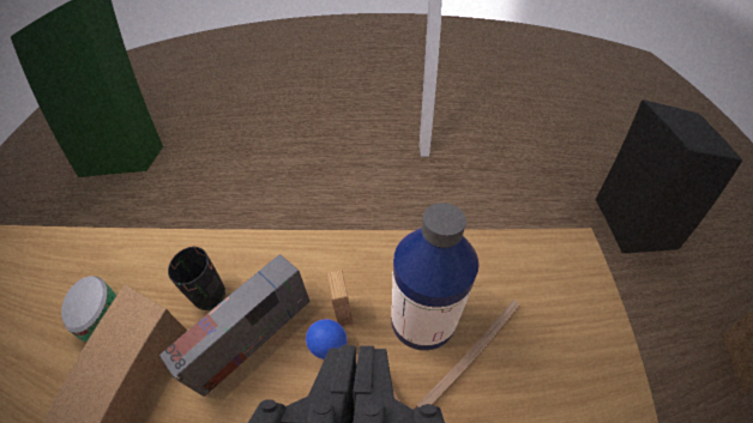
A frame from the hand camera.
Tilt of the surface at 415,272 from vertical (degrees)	34
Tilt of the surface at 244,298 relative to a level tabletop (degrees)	0
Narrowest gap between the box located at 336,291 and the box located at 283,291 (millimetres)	26
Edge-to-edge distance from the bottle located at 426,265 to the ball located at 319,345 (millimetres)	48
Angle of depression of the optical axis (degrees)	46
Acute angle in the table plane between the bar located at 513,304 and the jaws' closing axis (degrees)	44
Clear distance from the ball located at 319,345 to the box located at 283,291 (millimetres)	33
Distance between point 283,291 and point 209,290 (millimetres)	94
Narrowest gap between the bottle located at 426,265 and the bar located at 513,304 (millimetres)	24
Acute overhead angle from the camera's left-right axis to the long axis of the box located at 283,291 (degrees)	49
